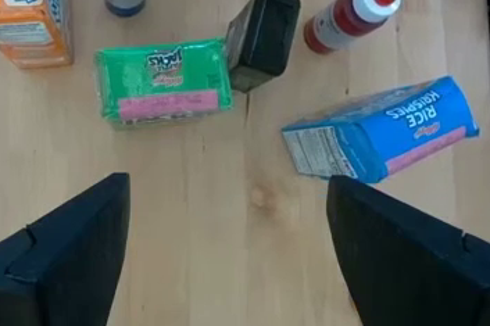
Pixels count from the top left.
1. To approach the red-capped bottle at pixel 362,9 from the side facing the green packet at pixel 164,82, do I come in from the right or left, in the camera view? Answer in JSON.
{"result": "left"}
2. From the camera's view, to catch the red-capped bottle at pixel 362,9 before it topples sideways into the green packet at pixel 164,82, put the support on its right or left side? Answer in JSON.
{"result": "left"}
